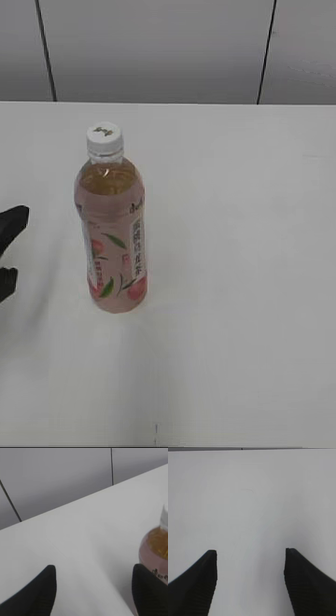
How far away from the viewer does point (75, 546) sit?
Approximately 40.2 cm.

Would you say point (34, 587) lies more than 20 cm from where the camera is? Return a boolean.
False

Estimate the real-world distance between point (151, 500) and point (156, 513).
Straight line: 6.1 cm.

How far is point (151, 500) from where the picture was taken?
Somewhere near 49.2 cm.

How far off is point (156, 513) from whoever took this picture?
The depth is 44.9 cm.

